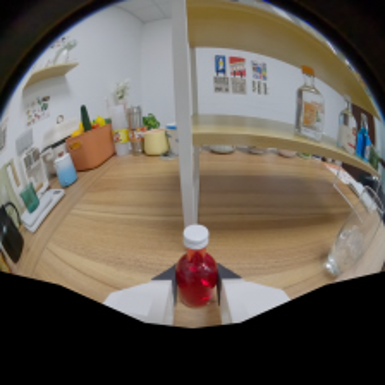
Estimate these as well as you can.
[request] Which one's further back, the wooden tabletop at (129, 215) or pixel (121, 105)? Return JSON.
[reply] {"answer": "pixel (121, 105)"}
[request] Does the metal cup at (134, 115) appear closer to the camera than pixel (112, 208) in this picture? Return JSON.
[reply] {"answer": false}
[request] From the camera, how far is pixel (265, 224)? Give it in centimeters. Return JSON.
[reply] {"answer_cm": 23.6}
[request] I'm trying to figure out if pixel (272, 164) or pixel (134, 90) is closer to the camera. Which? Return JSON.
[reply] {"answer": "pixel (272, 164)"}
[request] Need depth of pixel (306, 157) from the camera. Give it in centimeters. Return JSON.
[reply] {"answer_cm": 51.4}
[request] depth from camera for pixel (289, 90)
Give it in centimeters. Return JSON.
[reply] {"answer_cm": 132.2}
